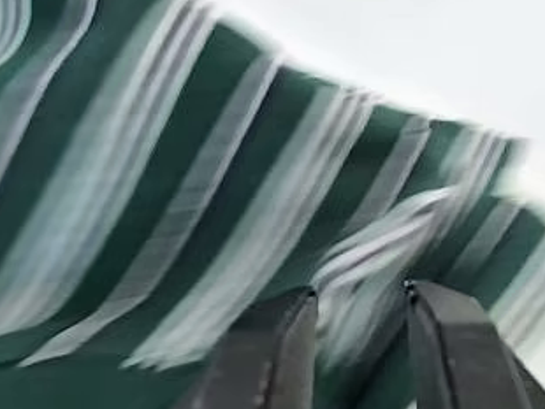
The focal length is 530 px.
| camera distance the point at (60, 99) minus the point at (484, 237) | 3.1 cm |
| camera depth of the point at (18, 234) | 16.1 cm |
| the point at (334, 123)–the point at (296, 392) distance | 9.5 cm |
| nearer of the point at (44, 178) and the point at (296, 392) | the point at (296, 392) |
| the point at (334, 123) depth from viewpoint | 15.4 cm |
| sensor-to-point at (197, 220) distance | 15.9 cm |
